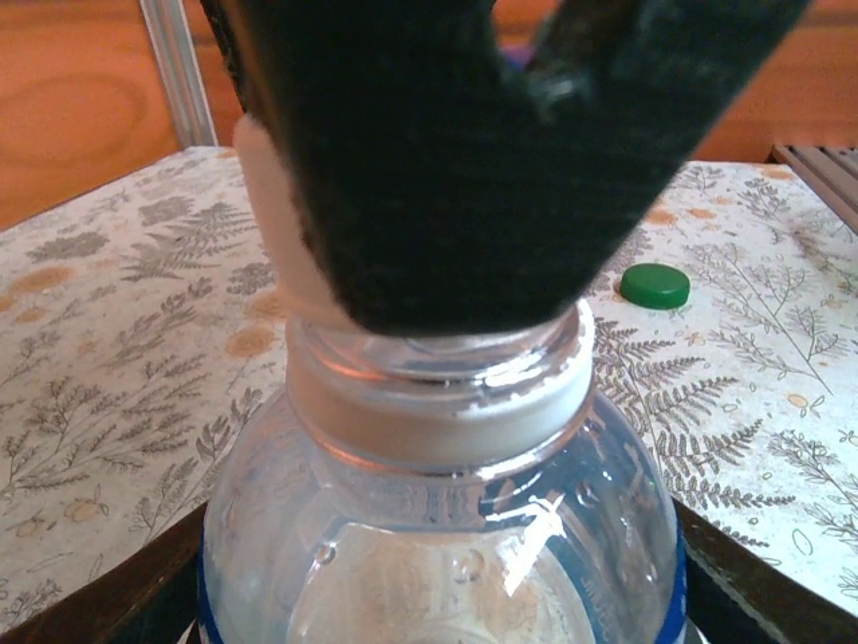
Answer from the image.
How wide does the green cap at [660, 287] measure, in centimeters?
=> 3.8 centimeters
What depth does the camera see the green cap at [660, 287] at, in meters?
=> 0.314 meters
